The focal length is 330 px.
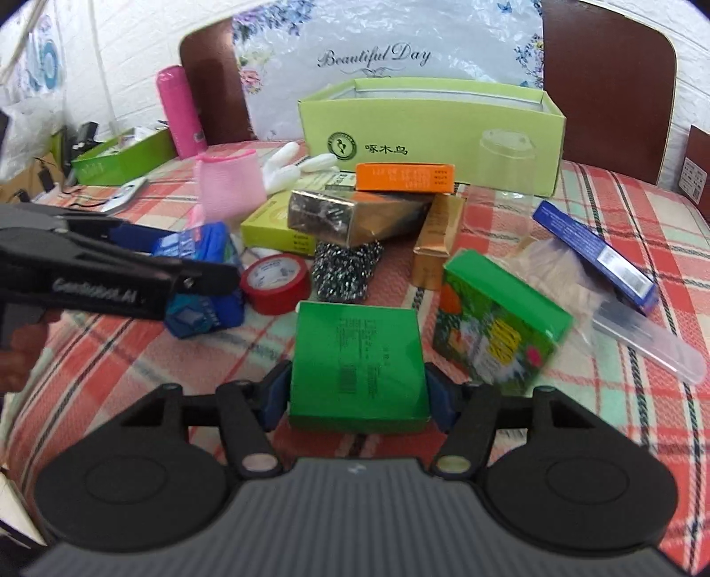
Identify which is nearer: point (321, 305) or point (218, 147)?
point (321, 305)

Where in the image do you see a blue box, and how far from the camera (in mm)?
(595, 253), 173 mm

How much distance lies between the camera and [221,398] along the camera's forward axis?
82mm

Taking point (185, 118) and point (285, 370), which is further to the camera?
point (185, 118)

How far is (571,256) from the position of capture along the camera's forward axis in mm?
183

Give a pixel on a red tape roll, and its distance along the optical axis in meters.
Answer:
[275, 284], 0.216 meters

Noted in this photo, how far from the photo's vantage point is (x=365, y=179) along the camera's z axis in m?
0.215

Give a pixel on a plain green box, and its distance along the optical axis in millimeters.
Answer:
(357, 363), 129 millimeters

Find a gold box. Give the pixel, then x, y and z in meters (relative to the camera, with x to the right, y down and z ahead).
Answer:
(350,218), at (-0.002, -0.032, 0.150)

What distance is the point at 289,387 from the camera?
122mm

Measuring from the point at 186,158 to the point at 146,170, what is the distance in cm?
8.7

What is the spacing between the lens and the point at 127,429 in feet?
0.187

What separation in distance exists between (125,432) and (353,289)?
15.5 cm

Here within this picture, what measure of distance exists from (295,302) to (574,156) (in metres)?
0.435

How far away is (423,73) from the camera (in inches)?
15.22

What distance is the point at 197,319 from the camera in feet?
0.622

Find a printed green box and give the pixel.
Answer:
(501,323)

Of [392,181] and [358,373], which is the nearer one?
[358,373]

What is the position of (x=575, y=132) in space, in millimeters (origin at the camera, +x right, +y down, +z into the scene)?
(308, -216, 349)

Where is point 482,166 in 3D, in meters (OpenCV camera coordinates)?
(0.099, -0.094, 0.234)

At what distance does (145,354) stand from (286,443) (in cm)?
12.8

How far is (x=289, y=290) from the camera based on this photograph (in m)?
0.208

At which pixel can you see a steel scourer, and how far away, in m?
(346, 270), 0.199 m
